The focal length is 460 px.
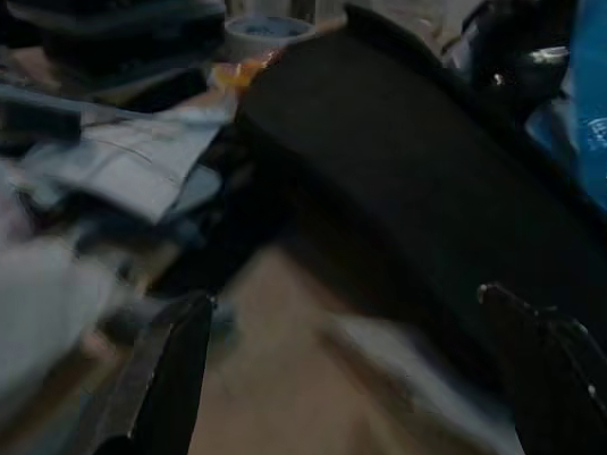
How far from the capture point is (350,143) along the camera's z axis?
213 millimetres

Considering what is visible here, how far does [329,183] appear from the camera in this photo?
0.653ft

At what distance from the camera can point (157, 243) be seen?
0.721 ft

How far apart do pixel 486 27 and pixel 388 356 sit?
6.98 inches

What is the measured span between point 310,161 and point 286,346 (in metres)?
0.081

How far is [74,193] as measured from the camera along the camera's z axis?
8.07 inches

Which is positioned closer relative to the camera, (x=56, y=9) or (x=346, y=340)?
(x=346, y=340)

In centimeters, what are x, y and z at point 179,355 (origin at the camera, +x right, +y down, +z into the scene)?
(-2.1, 2.2, 7.9)

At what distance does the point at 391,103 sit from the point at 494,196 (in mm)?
72

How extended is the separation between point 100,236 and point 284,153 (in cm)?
9.5

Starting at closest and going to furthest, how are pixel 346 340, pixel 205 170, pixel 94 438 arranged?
pixel 94 438, pixel 346 340, pixel 205 170

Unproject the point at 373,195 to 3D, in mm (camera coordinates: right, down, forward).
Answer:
(29, -13, 191)

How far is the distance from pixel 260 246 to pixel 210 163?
5.6 centimetres

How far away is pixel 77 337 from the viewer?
0.162 m

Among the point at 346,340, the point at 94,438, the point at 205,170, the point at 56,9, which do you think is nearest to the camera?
the point at 94,438

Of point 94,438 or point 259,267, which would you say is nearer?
point 94,438

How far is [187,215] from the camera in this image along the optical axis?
22.6cm

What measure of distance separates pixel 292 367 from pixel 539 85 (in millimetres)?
159

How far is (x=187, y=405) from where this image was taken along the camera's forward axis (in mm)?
83

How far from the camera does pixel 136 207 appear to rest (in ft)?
0.702

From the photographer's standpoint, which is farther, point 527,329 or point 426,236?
point 426,236

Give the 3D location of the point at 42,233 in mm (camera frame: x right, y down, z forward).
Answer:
(-119, 3, 210)

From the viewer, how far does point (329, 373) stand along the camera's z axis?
0.168m
